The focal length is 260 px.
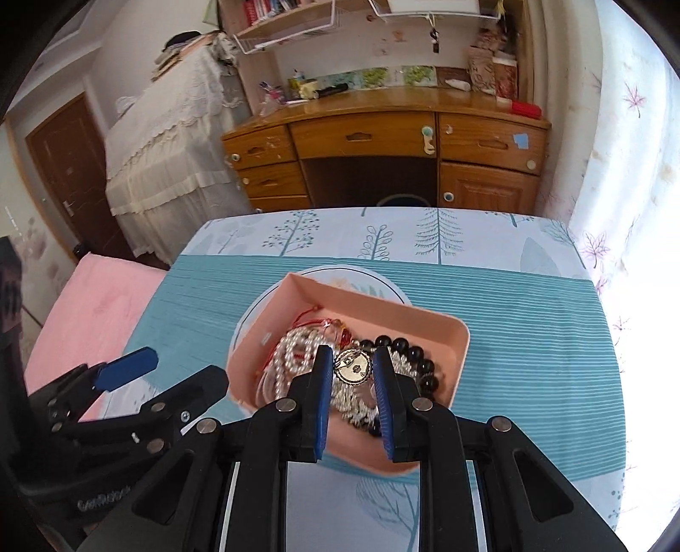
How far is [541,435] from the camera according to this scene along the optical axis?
15.4cm

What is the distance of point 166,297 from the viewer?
35.4 centimetres

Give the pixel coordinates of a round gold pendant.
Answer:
[353,368]

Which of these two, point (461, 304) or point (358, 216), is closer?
point (461, 304)

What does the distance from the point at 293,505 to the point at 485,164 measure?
2.893 feet

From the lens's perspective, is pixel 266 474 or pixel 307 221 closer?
pixel 266 474

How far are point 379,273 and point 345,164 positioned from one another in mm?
765

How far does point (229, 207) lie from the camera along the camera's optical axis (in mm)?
1107

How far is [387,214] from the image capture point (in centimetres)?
37.1

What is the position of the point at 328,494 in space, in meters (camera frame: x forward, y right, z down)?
(0.164, -0.019, 0.162)

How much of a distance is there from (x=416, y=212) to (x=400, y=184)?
56.5 cm

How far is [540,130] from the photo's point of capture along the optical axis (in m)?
0.487

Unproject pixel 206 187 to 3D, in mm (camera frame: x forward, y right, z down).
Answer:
(975, -653, -474)

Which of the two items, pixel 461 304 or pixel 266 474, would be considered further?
pixel 461 304

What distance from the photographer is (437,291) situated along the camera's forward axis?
0.886 ft

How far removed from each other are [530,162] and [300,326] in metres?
0.794

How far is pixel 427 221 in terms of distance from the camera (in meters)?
0.347

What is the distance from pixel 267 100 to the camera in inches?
33.99
